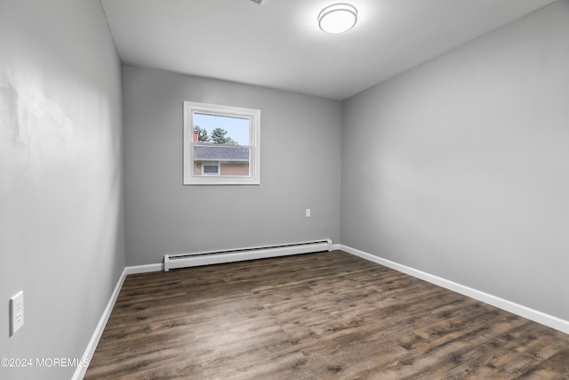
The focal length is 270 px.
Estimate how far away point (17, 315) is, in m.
0.843
